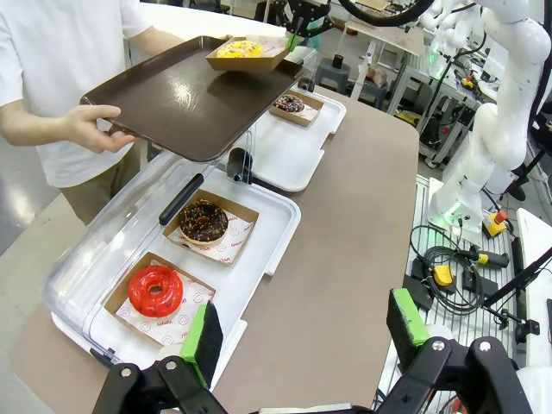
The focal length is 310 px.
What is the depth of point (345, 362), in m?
0.486
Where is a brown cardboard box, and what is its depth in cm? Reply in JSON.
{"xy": [257, 65], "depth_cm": 53.5}
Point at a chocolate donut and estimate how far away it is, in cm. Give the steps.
Pixel: (203, 222)
Endpoints: (179, 222), (228, 222)
Size in pixels = 228 − 179 = 49 px
Real size ≈ 9.1 cm
Depth = focal length × real size ÷ size in pixels = 310 × 9.1 ÷ 49 = 57.6 cm
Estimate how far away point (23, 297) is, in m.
1.184
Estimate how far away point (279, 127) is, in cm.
84.6
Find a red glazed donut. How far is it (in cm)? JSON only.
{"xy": [156, 289], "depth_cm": 48.5}
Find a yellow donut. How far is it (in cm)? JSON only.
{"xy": [240, 47], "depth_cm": 56.0}
